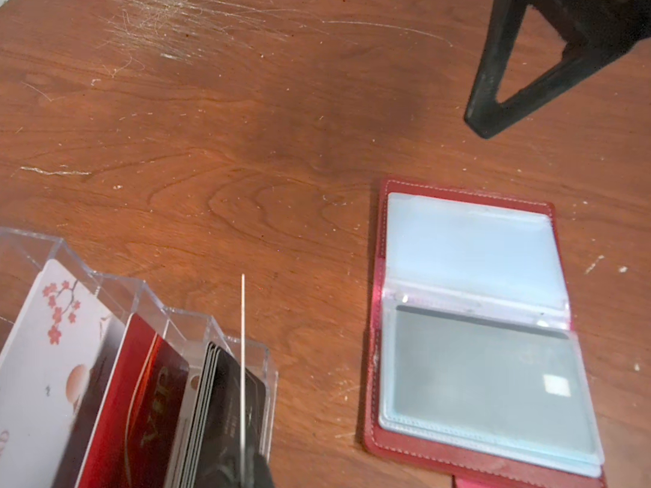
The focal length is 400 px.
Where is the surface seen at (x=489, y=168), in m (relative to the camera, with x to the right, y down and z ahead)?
(0.108, -0.049, 0.309)

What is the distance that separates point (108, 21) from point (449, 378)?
1.307 ft

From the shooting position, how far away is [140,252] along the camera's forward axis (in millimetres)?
234

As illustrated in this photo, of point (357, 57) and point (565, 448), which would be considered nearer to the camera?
point (565, 448)

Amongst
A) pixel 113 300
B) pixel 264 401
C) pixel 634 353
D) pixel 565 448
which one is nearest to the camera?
pixel 113 300

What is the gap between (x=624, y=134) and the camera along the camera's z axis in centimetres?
34.3

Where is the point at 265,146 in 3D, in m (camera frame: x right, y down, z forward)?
(-0.046, -0.066, 0.293)

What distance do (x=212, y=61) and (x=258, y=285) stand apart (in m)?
0.208

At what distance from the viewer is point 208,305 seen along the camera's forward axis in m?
0.223

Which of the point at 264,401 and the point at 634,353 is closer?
the point at 264,401

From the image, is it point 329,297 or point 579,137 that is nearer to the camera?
point 329,297

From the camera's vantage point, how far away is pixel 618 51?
0.685 ft

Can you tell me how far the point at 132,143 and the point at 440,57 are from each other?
0.873ft

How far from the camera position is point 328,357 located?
0.720 ft

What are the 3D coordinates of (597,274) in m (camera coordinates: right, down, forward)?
(0.153, 0.016, 0.273)

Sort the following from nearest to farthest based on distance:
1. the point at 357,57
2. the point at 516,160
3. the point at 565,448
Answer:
the point at 565,448, the point at 516,160, the point at 357,57

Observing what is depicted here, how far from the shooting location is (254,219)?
0.847 ft

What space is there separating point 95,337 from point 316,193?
0.558 ft

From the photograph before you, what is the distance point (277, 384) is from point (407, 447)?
65 mm

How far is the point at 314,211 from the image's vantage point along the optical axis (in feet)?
0.882

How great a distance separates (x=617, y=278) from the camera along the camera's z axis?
27.4 centimetres

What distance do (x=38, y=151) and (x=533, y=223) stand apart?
0.337 metres

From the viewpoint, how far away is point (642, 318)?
261 mm
